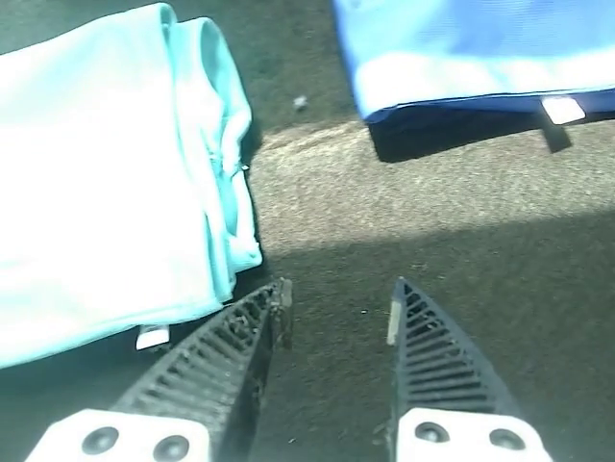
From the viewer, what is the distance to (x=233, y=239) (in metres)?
0.233

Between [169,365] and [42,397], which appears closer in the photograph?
[169,365]

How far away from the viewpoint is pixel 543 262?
0.232 m

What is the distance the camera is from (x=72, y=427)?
74 millimetres

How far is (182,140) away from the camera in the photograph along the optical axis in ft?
0.749

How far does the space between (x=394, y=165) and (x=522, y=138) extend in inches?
2.70

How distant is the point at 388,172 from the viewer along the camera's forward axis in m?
0.237

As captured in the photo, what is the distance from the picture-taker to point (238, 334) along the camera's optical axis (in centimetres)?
10.7

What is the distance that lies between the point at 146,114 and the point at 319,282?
12.7 centimetres

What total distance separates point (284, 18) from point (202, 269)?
0.467 feet

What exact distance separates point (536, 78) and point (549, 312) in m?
0.119

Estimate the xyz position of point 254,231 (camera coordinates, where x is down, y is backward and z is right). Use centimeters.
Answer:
(0.3, -24.1, -2.7)

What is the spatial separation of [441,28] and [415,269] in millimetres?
122

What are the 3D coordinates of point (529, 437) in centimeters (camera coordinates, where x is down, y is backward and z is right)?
(3.7, -7.6, 3.9)

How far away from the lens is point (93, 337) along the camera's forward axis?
0.751 ft

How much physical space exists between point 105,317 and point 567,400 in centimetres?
24.5

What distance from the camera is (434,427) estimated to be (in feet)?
0.252

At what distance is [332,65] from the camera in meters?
0.240

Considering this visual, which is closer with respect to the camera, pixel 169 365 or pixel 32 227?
pixel 169 365

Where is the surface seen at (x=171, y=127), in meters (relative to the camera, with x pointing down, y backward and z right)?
(-0.050, -0.225, -0.068)
